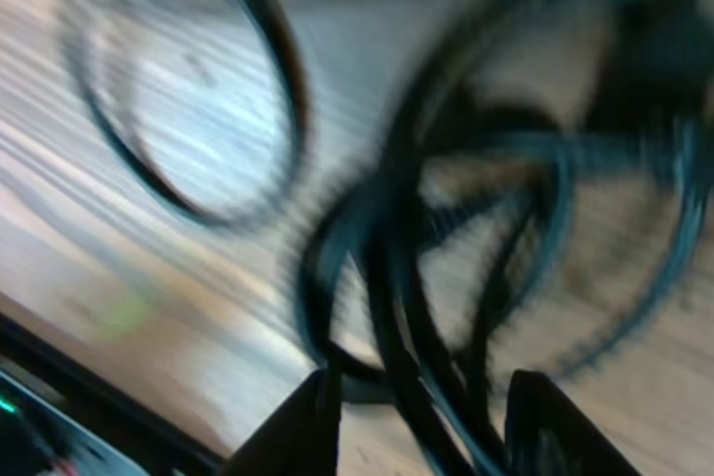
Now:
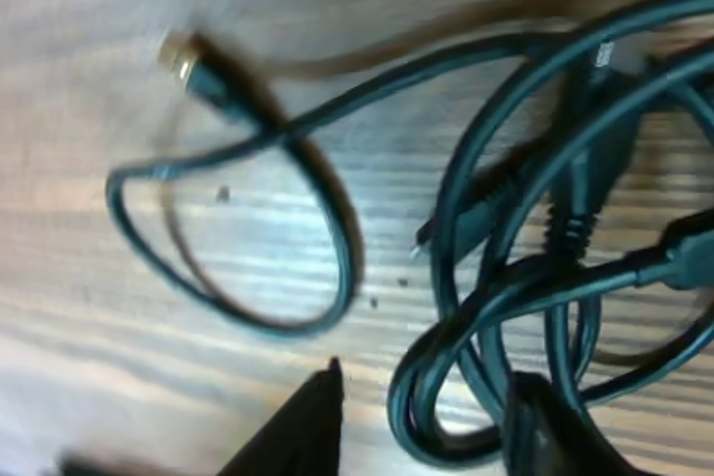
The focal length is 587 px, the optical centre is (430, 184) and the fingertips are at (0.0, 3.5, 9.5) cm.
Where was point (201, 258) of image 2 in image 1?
[139, 116]
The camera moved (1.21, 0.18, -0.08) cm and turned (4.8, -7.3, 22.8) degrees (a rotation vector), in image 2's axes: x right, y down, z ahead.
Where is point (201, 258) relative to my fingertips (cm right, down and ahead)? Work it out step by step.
Same point in image 1: (139, 116)
Lens distortion: small
Corrected for the turn = (139, 116) rotated by (-4.8, 7.3, -22.8) degrees = (231, 264)
Disparity in x = 231 - 201 = 30 px
Pixels from centre = 231 - 430 = -199 px
Depth = (focal length * move right - pixels from centre * move ahead) / disparity = (587 * 1.21 - (-199) * (-0.08)) / 30 = (710.27 - 15.92) / 30 = 694.35 / 30 = 23.1 cm
Right of the camera = (x - centre x) * depth / focal length = (201 - 430) * 23.1 / 587 = -9.0 cm
Down from the camera = (y - centre y) * depth / focal length = (258 - 184) * 23.1 / 587 = 2.9 cm
Offset = (right, down, depth) - fingertips = (-9.0, 2.9, 23.1) - (0.0, 3.5, 9.5) = (-9.0, -0.6, 13.6) cm
Would closing now pinch that exact spot? no
